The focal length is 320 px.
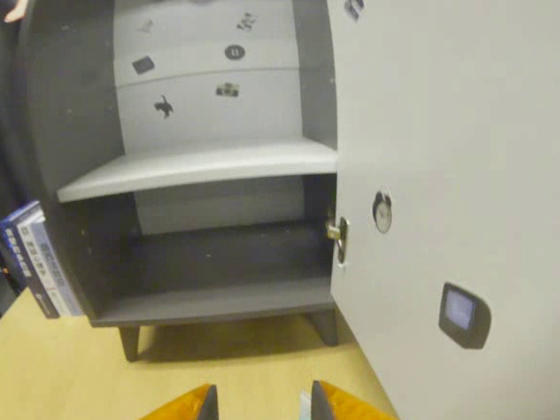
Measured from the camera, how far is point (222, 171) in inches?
12.66

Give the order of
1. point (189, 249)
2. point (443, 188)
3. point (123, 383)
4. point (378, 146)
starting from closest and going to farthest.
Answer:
point (443, 188) → point (378, 146) → point (123, 383) → point (189, 249)

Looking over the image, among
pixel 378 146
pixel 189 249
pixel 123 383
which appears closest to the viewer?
pixel 378 146

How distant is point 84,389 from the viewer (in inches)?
12.98

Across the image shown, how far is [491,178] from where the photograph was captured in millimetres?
138

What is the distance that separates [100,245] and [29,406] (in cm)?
32.4

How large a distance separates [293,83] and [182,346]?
562 millimetres

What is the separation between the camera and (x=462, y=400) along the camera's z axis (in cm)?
14.3

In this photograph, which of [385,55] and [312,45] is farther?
[312,45]

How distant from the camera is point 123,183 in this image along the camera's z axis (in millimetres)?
312

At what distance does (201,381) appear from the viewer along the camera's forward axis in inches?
14.55

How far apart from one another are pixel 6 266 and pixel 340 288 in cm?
91.0

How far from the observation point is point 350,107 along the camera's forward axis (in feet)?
0.963

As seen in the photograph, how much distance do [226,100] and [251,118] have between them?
0.198ft

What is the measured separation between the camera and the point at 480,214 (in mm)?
149

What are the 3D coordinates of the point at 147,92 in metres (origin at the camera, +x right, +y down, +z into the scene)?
(-0.238, -0.264, 0.520)

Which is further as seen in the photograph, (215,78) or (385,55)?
(215,78)

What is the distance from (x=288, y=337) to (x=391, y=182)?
0.345 metres

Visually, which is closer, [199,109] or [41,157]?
[41,157]

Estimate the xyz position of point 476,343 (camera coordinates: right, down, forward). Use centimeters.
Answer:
(11.8, 8.2, 14.4)

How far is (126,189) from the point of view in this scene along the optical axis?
0.314 metres

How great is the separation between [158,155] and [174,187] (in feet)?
0.426

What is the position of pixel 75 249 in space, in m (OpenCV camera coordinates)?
(-0.253, 0.045, 0.333)
